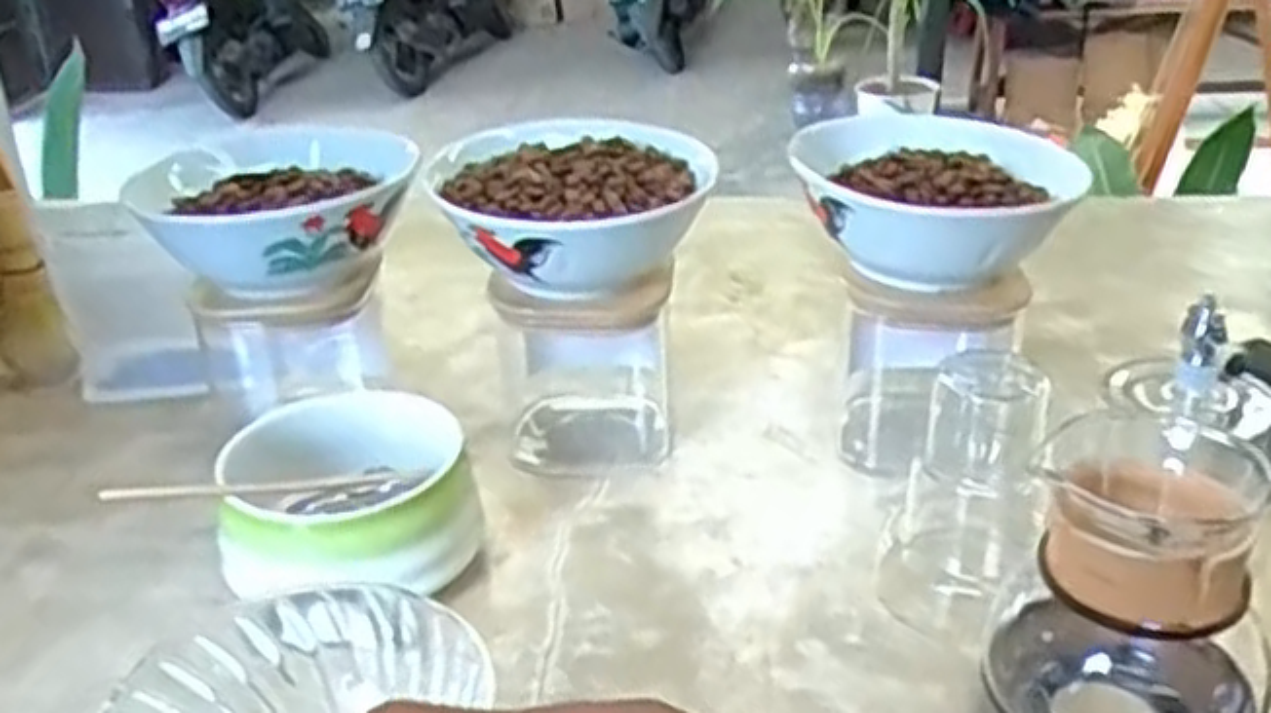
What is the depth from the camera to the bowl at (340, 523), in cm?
62.7
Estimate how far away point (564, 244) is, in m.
0.650
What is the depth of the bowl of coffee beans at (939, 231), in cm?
68.1
